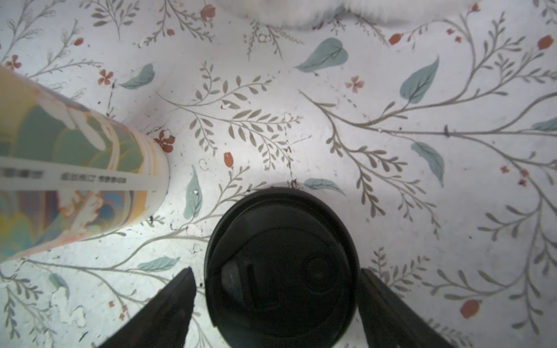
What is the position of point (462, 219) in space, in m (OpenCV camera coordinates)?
(0.107, 0.026, 0.111)

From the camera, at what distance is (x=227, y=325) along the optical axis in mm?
98

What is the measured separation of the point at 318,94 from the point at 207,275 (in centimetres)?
12.0

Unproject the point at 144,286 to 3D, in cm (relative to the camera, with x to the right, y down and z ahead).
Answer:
(-8.6, 7.0, 12.6)

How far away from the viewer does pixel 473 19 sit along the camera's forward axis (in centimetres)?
12.2

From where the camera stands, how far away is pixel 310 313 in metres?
0.096

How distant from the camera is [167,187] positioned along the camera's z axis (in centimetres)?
13.0

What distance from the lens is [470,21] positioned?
4.81 inches

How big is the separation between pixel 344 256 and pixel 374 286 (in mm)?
20

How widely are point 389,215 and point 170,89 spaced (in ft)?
0.543

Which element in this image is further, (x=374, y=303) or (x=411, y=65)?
(x=411, y=65)

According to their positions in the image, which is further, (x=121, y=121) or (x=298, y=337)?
(x=121, y=121)

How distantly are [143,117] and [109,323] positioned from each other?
12.9cm

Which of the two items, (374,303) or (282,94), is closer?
(374,303)

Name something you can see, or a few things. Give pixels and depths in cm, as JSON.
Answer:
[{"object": "lid", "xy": [281, 241], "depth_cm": 10.1}]

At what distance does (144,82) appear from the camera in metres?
0.142

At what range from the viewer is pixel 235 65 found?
0.136m

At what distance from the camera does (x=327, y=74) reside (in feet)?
0.421
